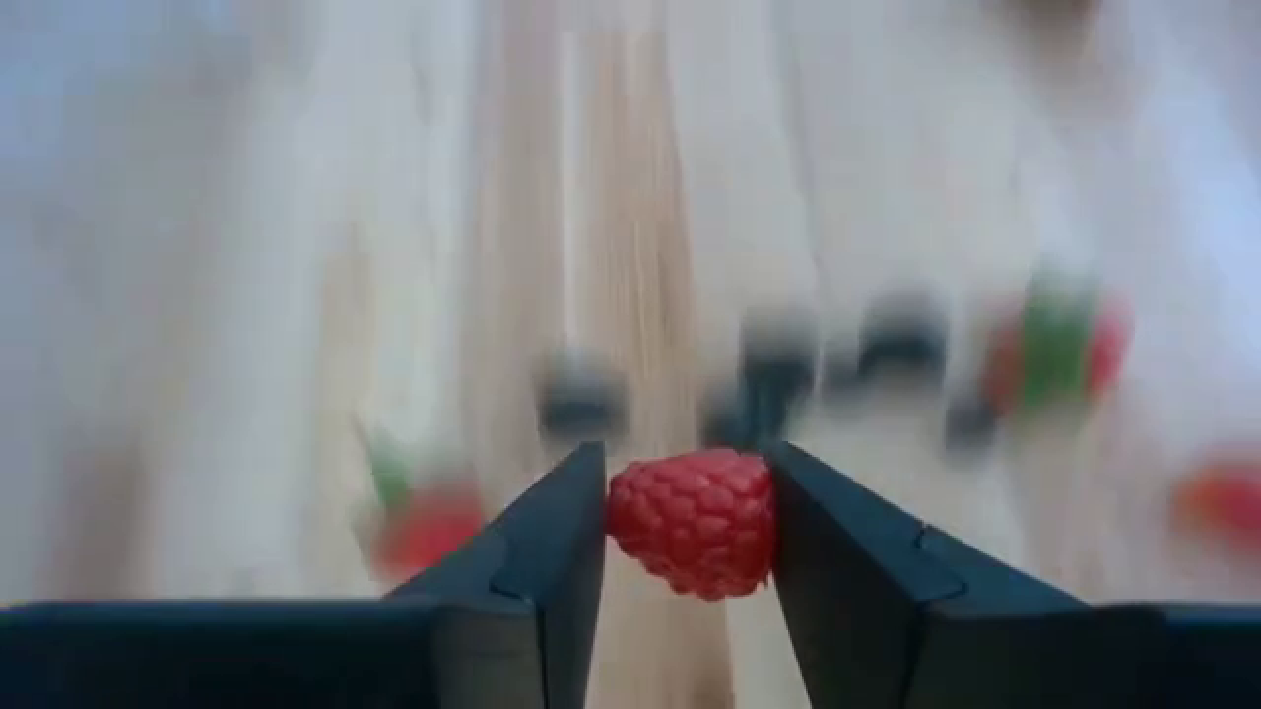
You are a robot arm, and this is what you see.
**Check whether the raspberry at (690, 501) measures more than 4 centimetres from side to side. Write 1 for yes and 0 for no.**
0

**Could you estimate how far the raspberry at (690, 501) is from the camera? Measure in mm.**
91 millimetres.

